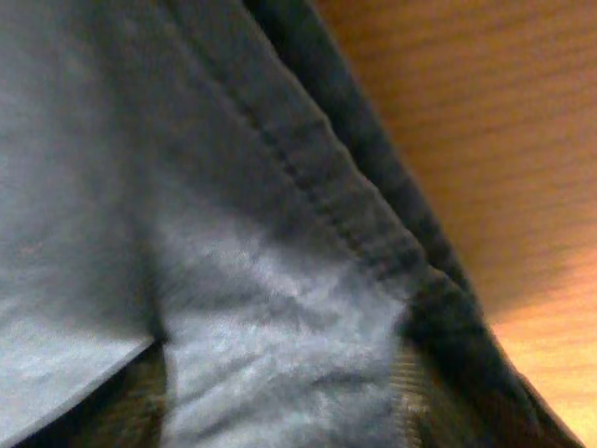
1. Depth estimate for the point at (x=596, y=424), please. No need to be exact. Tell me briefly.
Depth: 126 mm.
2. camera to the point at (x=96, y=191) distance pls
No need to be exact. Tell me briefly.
About 85 mm from the camera.
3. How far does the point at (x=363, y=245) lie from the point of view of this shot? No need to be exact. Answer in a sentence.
Its depth is about 91 mm.
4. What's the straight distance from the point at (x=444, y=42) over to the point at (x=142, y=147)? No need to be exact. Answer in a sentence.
I'd say 61 mm.
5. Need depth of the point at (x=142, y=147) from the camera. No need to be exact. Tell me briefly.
Approximately 81 mm.
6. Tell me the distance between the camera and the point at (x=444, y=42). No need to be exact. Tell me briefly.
Maybe 74 mm.
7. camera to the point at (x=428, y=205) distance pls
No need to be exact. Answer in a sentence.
That's 88 mm.
